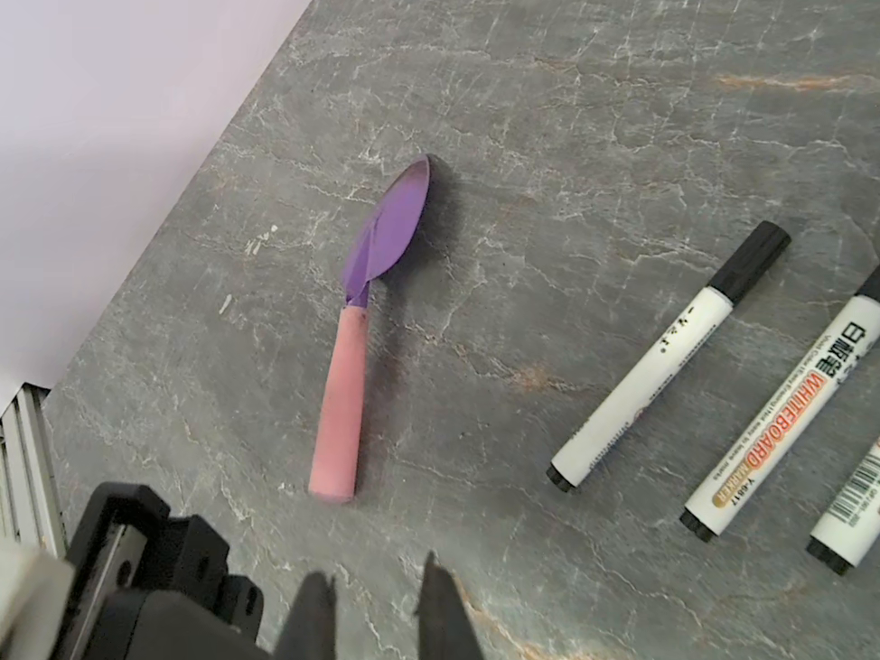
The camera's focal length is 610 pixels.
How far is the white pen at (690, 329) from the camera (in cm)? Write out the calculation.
Actual span ≈ 13.6 cm
Edges: (555, 483), (780, 228)
Span in the image = √((780 - 555)² + (483 - 228)²) = 340 px
Distance from the camera = focal length × actual span / span in the image = 610 × 13.6 / 340 = 24.4 cm
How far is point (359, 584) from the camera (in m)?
0.313
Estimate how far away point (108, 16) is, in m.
0.531
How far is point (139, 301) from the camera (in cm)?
56.1
